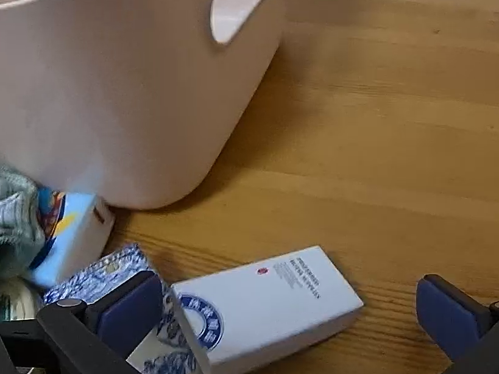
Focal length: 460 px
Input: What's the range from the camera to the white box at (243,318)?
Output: 145 mm.
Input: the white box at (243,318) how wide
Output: 34 mm.
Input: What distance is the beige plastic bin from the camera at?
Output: 138 mm.
